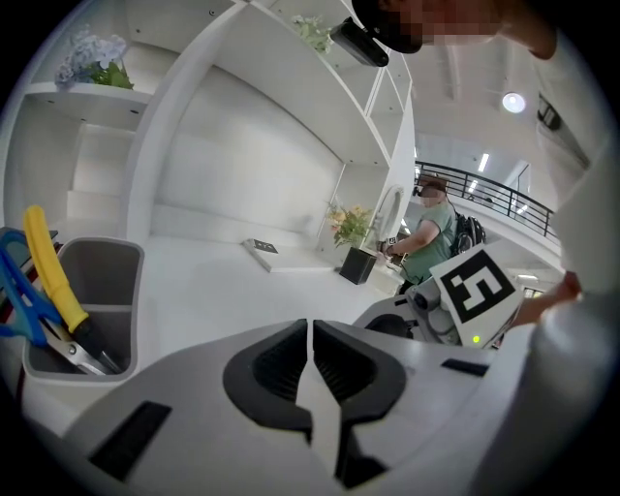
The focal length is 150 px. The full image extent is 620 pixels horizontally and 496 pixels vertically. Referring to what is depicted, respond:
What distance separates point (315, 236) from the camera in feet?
2.494

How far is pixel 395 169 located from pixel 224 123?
1505 millimetres

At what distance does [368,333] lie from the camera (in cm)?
8.0

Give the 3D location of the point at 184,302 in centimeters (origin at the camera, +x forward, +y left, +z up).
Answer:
(16.5, 18.1, -8.0)

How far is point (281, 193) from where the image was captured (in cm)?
54.1

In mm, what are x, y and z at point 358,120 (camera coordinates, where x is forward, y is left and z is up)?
(348, -148, 386)

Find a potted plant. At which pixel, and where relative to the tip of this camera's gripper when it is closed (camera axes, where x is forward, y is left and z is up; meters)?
(356,259), offset (0.427, -0.170, 0.010)

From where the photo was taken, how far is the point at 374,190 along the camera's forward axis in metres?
0.594

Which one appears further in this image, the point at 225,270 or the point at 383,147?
the point at 383,147

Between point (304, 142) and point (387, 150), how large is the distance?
1.223 ft

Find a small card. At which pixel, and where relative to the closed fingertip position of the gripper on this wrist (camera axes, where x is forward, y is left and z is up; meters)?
[259, 246], offset (0.348, 0.172, 0.057)

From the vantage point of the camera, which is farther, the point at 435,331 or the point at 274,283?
the point at 274,283

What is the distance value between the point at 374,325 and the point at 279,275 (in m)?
0.269

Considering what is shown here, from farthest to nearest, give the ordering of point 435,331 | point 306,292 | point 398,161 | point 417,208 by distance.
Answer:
point 417,208, point 398,161, point 306,292, point 435,331

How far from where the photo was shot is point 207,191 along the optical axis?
1.191 ft

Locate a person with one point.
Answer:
(435, 237)

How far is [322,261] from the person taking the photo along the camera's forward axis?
23.99 inches

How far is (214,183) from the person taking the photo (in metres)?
0.368

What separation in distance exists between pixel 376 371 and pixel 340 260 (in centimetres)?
65.5

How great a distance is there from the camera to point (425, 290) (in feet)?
0.385
